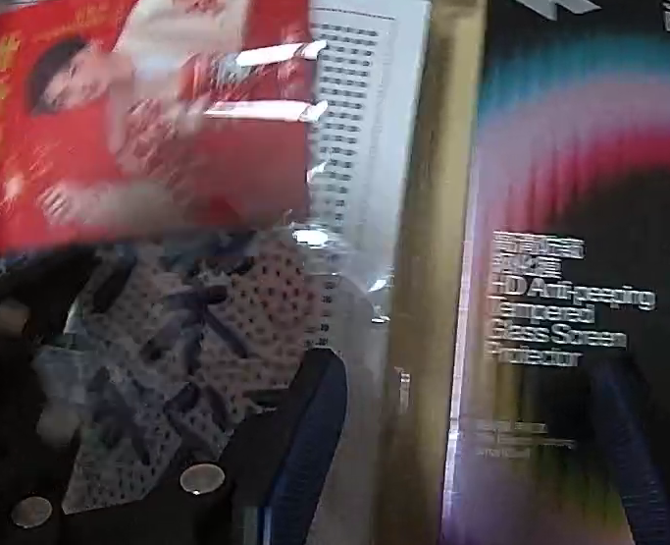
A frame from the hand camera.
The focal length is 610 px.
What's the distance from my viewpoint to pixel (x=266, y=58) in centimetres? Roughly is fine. 16 centimeters
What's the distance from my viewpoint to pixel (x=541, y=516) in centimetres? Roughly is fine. 12 centimeters
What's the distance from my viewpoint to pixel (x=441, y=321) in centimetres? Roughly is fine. 15 centimeters
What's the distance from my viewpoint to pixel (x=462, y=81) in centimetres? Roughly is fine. 16 centimeters
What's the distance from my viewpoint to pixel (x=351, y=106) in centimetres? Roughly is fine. 15 centimeters
